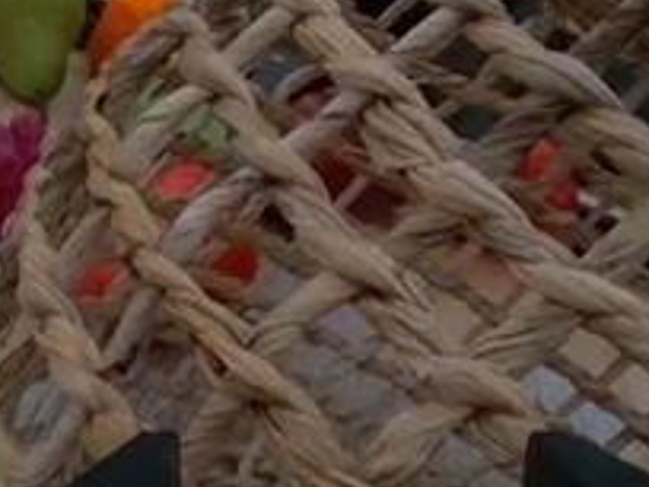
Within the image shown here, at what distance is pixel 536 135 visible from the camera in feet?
0.488

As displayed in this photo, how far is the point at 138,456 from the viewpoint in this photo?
0.097m

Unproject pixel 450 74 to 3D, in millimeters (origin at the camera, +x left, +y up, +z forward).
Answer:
(-19, 26, 161)

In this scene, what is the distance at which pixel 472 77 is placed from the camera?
0.160 meters

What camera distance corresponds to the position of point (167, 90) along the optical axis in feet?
0.584

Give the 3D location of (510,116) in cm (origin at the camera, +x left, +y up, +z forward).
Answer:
(-2.6, 1.8, 14.9)

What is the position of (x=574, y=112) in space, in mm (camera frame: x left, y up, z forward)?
(-35, 18, 147)

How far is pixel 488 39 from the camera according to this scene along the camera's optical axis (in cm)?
15.3

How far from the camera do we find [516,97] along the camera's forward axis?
6.20 inches

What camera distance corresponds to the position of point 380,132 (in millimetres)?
151

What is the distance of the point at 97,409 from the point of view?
14.9 centimetres

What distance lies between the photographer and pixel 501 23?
0.155m
